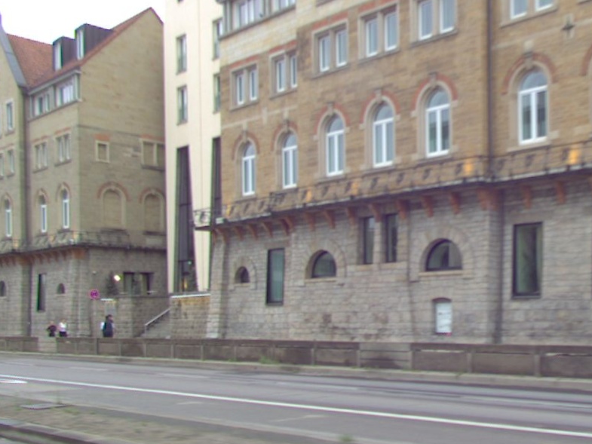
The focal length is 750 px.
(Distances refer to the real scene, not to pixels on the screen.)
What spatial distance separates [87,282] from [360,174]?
23.9 metres

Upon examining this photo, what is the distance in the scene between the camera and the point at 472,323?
23291mm

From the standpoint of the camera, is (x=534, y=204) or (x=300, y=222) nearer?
(x=534, y=204)

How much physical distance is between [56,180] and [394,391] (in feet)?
121

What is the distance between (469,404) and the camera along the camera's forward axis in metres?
14.1

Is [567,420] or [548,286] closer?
[567,420]

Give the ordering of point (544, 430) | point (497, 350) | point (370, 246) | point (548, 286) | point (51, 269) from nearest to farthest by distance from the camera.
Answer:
point (544, 430)
point (497, 350)
point (548, 286)
point (370, 246)
point (51, 269)

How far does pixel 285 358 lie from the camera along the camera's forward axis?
82.7ft

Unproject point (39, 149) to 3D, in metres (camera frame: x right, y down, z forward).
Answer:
(-15.88, -4.28, 51.77)

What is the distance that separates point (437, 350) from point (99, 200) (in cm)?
3208

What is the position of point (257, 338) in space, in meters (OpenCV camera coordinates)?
(-1.60, 4.87, 32.83)

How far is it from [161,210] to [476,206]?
3031 centimetres

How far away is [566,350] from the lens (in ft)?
69.3

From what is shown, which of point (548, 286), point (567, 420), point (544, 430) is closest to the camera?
point (544, 430)

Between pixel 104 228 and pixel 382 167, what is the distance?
2526 centimetres

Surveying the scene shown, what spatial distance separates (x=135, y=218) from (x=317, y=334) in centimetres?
2343

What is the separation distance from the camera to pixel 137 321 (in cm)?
4288

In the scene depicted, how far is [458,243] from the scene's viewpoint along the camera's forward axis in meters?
24.1

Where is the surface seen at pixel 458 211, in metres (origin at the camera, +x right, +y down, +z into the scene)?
(5.36, -0.36, 24.32)

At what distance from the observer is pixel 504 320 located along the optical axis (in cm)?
2303

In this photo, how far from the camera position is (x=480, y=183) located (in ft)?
78.1

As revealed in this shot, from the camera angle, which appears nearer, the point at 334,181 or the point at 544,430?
the point at 544,430

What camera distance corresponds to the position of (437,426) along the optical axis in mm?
10863
